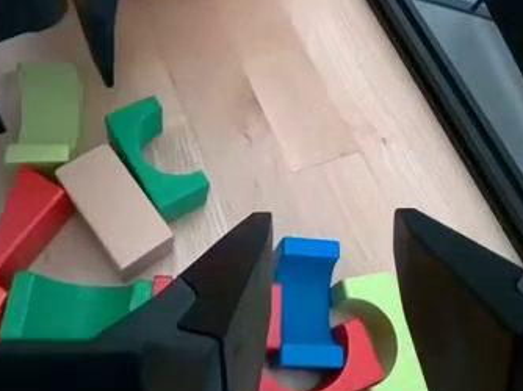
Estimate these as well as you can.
Prompt: Looking down the gripper's axis, how far ahead of the tips is the blue block near (306,255) (m)? Round it.
Response: Approximately 0.12 m.

Prompt: Relative to my gripper, is the green block near (177,191) on the left or the right?
Response: I'd say left.

Prompt: is the red block near (38,208) on the gripper's right side
Return a boolean.
Response: false

Prompt: In the approach direction, what's the distance between the fingertips and the green block near (177,191) (m)? Round it.
Response: That'd be 0.14 m.

Prompt: What distance along the pointing axis separates the jaws from the red block near (38,208) (m)? Round it.
Response: That'd be 0.11 m.

